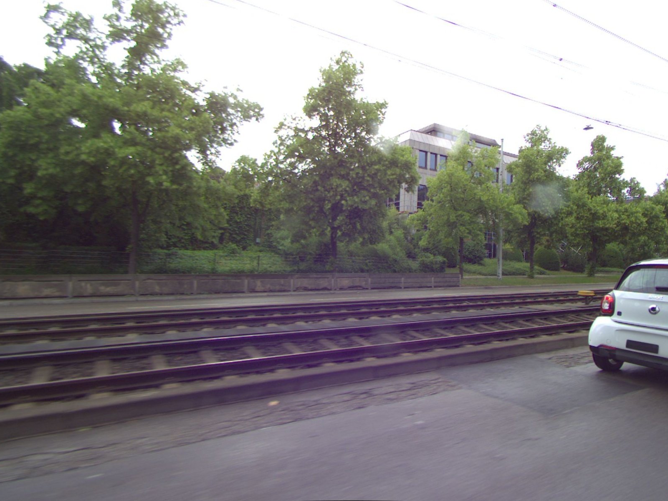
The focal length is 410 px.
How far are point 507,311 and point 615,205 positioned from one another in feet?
94.6

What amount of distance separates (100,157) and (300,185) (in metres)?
9.26

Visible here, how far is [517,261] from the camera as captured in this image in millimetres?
38981

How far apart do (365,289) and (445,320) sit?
1135cm

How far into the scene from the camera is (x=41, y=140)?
1598cm

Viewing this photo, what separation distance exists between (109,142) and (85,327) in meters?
9.22

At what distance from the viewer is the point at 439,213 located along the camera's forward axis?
25.6m

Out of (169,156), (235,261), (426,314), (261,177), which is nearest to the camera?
(426,314)

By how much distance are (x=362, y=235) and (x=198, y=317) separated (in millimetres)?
14898

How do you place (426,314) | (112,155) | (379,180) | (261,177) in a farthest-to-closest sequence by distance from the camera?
(379,180), (261,177), (112,155), (426,314)

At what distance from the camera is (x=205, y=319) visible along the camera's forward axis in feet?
27.4

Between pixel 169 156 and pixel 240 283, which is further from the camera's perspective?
pixel 240 283

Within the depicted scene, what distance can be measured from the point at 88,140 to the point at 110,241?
9.16m

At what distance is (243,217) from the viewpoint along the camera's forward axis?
29125 mm

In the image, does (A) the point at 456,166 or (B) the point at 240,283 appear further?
(A) the point at 456,166

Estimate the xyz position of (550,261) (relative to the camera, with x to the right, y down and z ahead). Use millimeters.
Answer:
(21704, 1015, 40115)

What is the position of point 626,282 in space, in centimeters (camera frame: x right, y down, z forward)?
(321, 34, 435)

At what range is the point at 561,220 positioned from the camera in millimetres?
27652

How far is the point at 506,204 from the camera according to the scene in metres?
25.7

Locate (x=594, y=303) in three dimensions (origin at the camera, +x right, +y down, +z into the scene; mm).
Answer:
(2933, 571, 4480)

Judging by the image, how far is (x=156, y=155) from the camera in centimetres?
1509

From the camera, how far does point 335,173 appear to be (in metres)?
20.9

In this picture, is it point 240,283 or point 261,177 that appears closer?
point 240,283
